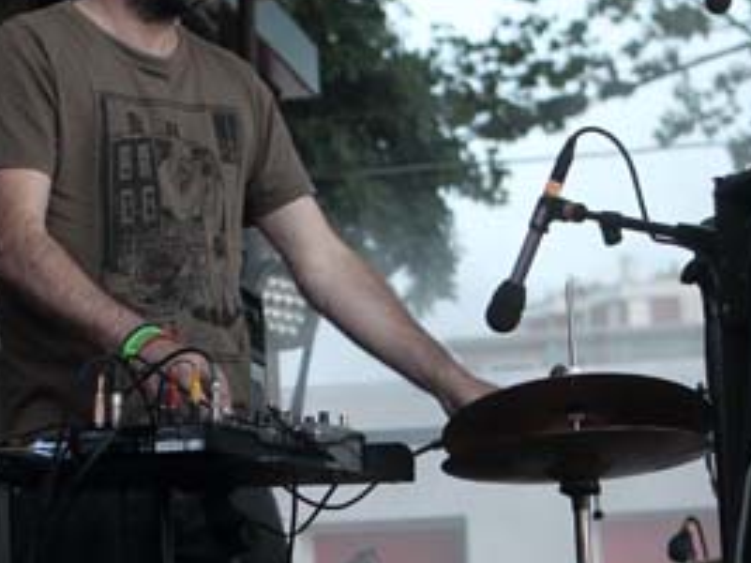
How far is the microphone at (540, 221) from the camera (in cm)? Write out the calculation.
Edges: (579, 133), (488, 329)
Actual size parallel to the image plane ≈ 34.5 cm
Size in pixels = √((579 - 488)² + (329 - 133)²) = 216 px
Focal length ≈ 2340 px
Distance = focal length · actual size / size in pixels = 2340 · 34.5 / 216 = 373.8 cm
